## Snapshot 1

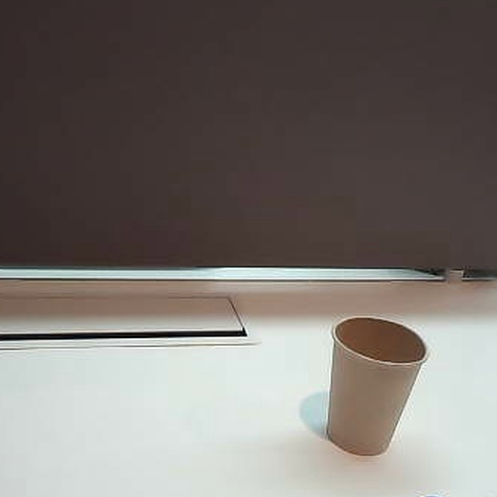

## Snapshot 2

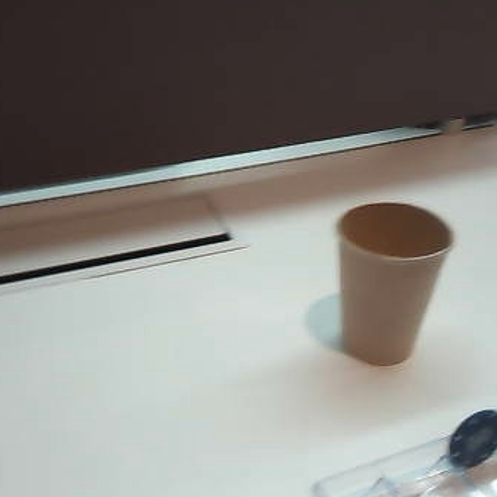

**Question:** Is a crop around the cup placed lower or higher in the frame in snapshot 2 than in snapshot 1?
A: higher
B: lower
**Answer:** A: higher

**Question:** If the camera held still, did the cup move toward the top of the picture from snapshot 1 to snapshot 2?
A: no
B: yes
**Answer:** B: yes

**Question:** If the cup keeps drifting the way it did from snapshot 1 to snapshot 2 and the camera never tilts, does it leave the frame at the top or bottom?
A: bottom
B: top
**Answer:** B: top

